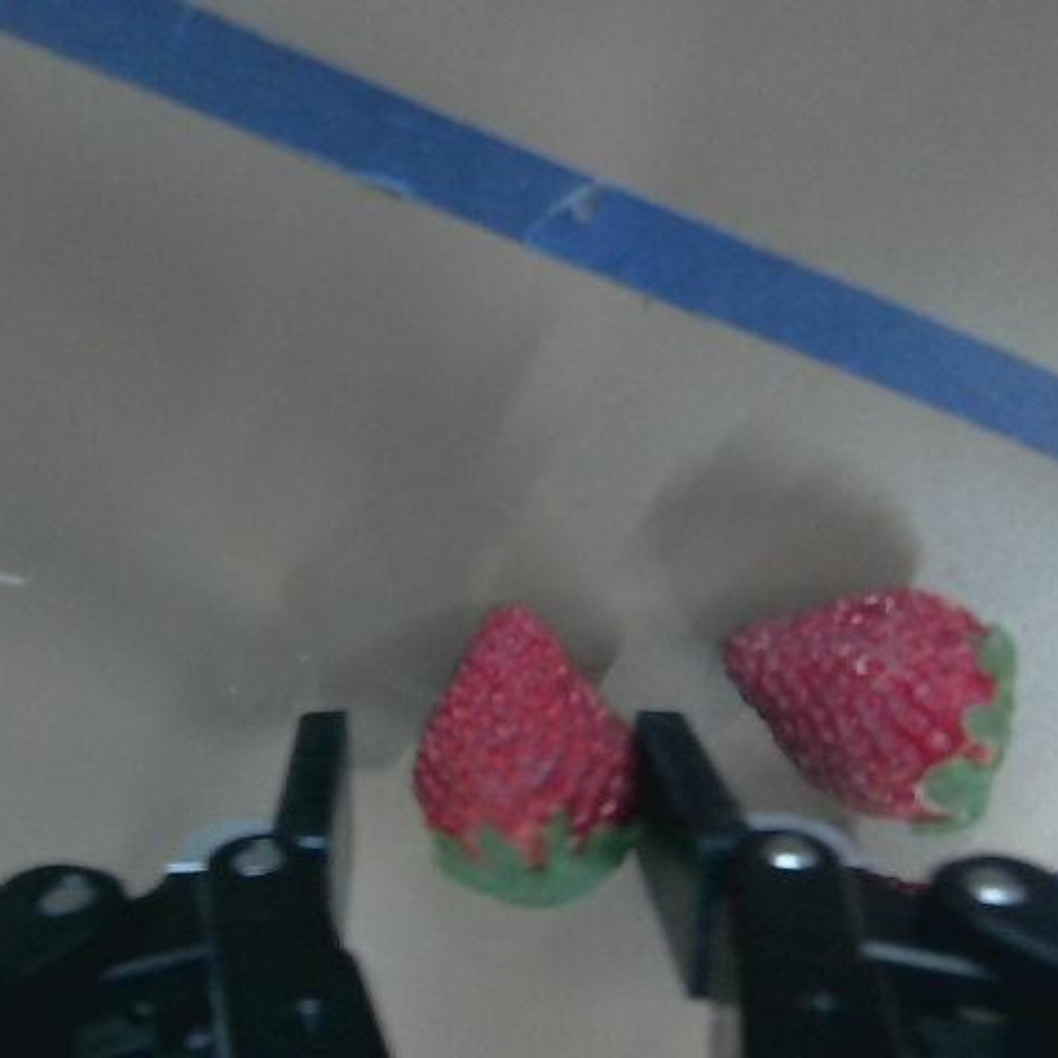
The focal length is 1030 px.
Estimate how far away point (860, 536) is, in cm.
14.4
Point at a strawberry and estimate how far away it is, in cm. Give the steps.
Position in the image: (525, 761)
Opposite edges: (471, 885), (587, 679)
Size in the image = sqrt((587 - 471)^2 + (885 - 679)^2) = 236 px
Actual size ≈ 3.2 cm
Depth = focal length * actual size / size in the image = 1030 * 3.2 / 236 = 14.0 cm
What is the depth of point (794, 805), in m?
0.172
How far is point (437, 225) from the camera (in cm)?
11.9
